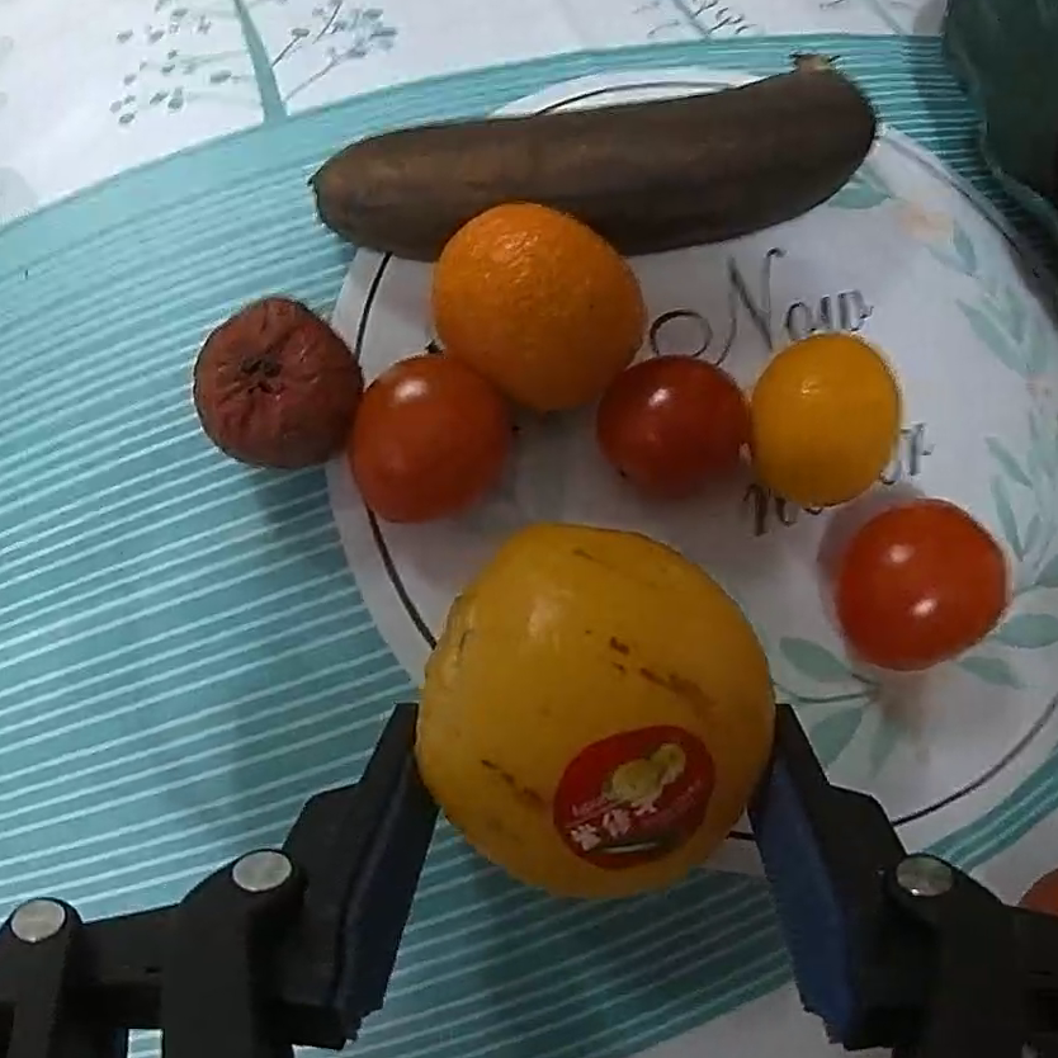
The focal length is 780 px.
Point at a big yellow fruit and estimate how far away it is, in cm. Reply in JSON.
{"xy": [596, 719], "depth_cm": 8.6}
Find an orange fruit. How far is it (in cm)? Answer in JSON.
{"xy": [533, 301], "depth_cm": 12.7}
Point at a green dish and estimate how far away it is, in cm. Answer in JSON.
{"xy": [1033, 43], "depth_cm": 21.6}
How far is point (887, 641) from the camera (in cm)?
13.6
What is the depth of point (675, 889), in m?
0.135
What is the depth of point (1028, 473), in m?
0.172
